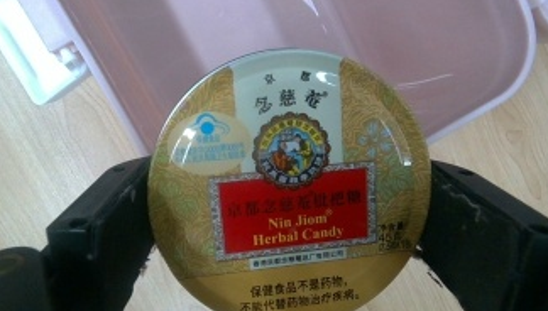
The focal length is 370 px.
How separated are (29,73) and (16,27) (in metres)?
0.02

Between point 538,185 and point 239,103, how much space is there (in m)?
0.33

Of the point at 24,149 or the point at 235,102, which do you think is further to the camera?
the point at 24,149

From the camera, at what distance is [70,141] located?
0.764 feet

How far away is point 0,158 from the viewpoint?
8.82 inches

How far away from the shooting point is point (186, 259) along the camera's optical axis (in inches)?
3.26

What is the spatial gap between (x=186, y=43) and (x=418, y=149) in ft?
0.65

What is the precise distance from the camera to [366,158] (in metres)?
0.08

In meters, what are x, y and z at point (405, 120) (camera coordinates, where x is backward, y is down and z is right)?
(-0.084, -0.008, 0.029)

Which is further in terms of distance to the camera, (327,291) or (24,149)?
(24,149)

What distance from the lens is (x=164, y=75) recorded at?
0.24 meters

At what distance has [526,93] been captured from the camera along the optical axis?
1.005 feet

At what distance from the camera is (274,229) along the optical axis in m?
0.08

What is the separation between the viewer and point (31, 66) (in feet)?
0.43

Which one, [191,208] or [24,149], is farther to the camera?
[24,149]

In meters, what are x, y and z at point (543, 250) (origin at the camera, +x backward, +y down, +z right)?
(-0.067, 0.017, 0.047)

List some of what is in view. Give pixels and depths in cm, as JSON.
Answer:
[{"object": "round gold candy tin", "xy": [290, 188], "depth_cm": 8.2}]
